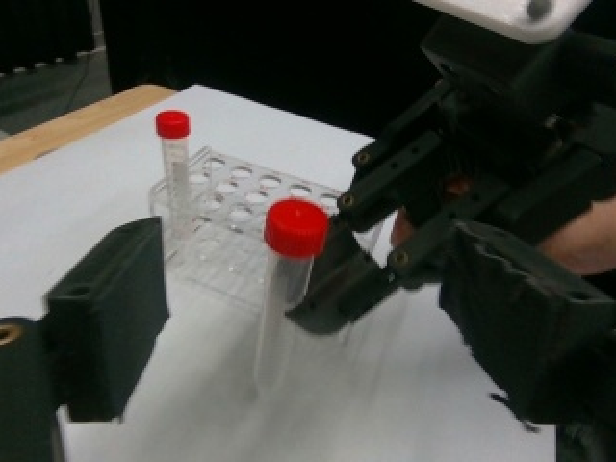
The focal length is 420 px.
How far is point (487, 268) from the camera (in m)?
0.08
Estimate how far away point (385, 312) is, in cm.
31.7
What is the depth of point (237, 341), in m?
0.29
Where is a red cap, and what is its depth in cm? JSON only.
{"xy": [295, 216], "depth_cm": 14.1}
